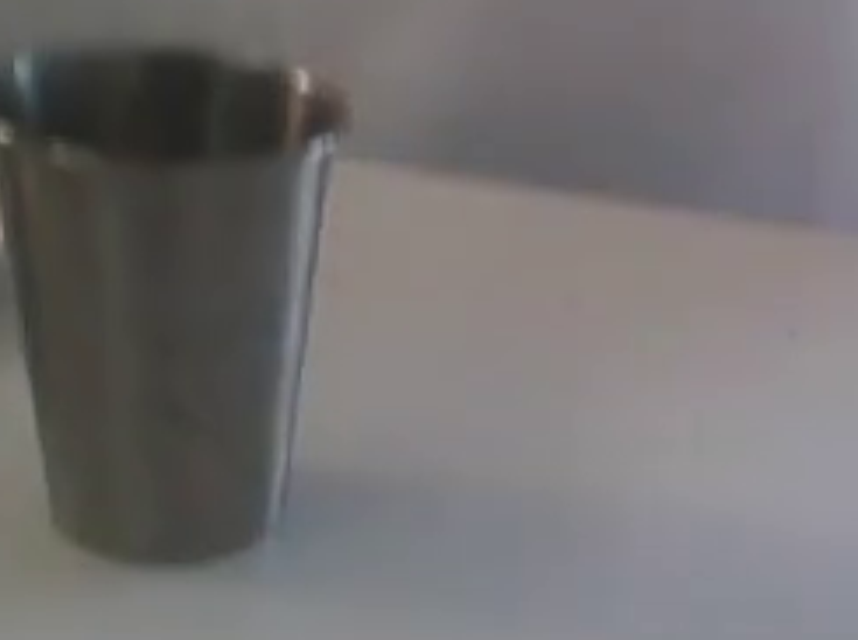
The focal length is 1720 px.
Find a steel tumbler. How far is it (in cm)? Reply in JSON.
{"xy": [159, 302], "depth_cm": 41.2}
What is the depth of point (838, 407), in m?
0.608
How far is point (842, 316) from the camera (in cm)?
68.2
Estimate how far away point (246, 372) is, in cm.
44.0
